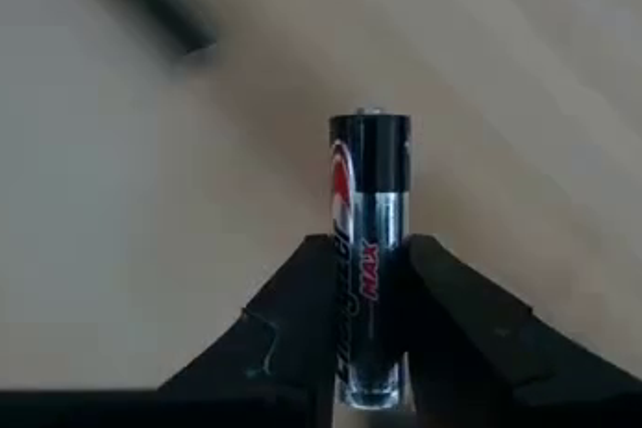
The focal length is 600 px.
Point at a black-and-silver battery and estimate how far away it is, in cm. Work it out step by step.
Pixel: (369, 134)
Edge pixels: (370, 110), (370, 408)
Span in pixels = 408 − 110 = 298 px
True span ≈ 4.7 cm
Distance from the camera = focal length × true span ÷ span in pixels = 600 × 4.7 ÷ 298 = 9.5 cm
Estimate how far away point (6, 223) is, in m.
0.177
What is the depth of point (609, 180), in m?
0.181
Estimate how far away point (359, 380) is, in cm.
9.2
